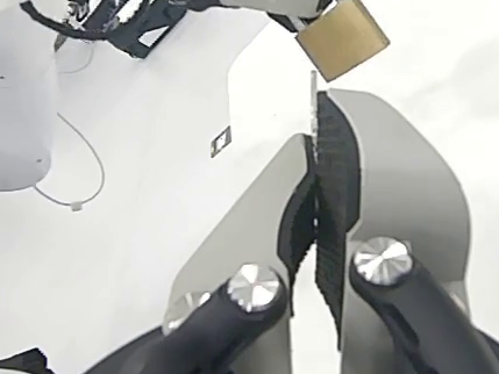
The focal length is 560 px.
**Question:** How wide does the hand have to open to take the lock @ x=344, y=35? Report lengths in cm. Round it. Leave out the unit.
**Answer:** 4

